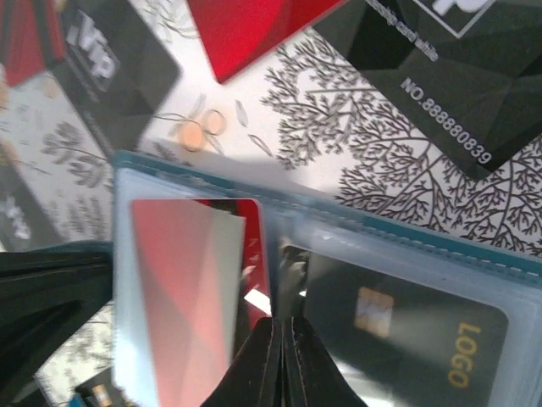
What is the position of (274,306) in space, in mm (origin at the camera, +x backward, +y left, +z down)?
(-107, -1, 30)

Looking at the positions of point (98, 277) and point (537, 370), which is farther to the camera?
point (98, 277)

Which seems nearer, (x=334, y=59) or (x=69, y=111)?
(x=334, y=59)

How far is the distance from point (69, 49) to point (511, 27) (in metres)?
0.16

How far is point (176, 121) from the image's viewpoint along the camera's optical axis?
0.13 metres

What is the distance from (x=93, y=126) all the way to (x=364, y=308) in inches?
5.15

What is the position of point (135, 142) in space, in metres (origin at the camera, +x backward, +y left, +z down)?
(-0.143, 0.053, -0.024)

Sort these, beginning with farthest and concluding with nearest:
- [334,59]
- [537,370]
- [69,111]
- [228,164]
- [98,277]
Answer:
[69,111]
[98,277]
[228,164]
[334,59]
[537,370]

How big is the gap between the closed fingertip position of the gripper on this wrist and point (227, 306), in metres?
0.03

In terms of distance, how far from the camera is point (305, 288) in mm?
100

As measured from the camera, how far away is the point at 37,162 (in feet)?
0.60

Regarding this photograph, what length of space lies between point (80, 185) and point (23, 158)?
4.9 centimetres

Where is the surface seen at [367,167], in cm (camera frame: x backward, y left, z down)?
(-9.6, -2.6, -1.0)

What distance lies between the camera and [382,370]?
0.295ft

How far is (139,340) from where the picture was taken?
14.0 centimetres

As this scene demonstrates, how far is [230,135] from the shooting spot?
0.12 m

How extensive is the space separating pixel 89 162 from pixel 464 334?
0.15m

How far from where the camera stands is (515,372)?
0.07m

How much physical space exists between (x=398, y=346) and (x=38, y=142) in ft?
0.60

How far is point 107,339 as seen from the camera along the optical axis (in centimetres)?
17.3

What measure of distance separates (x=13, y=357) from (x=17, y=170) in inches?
4.00

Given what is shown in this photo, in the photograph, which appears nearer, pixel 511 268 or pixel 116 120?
pixel 511 268

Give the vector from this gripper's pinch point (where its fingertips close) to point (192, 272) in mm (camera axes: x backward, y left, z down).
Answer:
(-23, 30, -12)

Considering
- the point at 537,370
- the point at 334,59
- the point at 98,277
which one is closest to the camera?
the point at 537,370

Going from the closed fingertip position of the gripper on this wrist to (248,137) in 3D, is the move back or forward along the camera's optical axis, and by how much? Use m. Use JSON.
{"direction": "forward", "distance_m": 0.020}

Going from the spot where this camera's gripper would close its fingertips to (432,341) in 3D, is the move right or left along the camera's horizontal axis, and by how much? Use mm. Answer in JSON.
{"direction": "right", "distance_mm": 33}

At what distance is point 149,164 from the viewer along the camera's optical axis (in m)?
0.14
